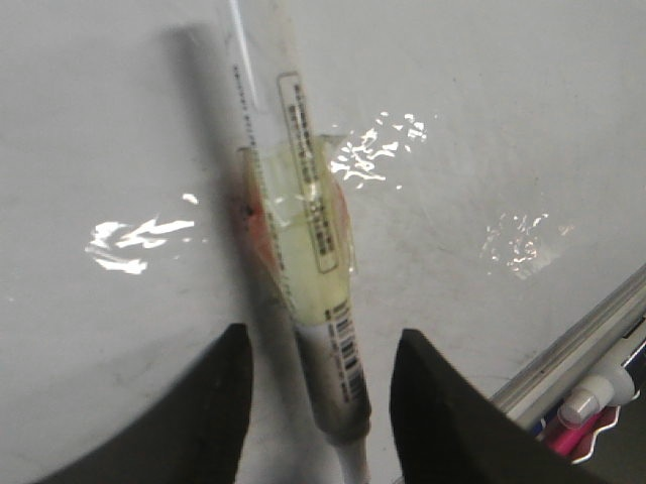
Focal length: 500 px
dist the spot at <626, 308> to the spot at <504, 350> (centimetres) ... 10.3
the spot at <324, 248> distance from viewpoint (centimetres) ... 11.4
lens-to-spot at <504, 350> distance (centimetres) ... 19.8
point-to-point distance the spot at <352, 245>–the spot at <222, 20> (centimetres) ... 7.3
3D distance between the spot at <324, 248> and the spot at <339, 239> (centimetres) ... 0.7
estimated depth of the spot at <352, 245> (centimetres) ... 15.1
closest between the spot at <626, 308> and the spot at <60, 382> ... spot at <60, 382>
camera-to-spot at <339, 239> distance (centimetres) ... 12.0
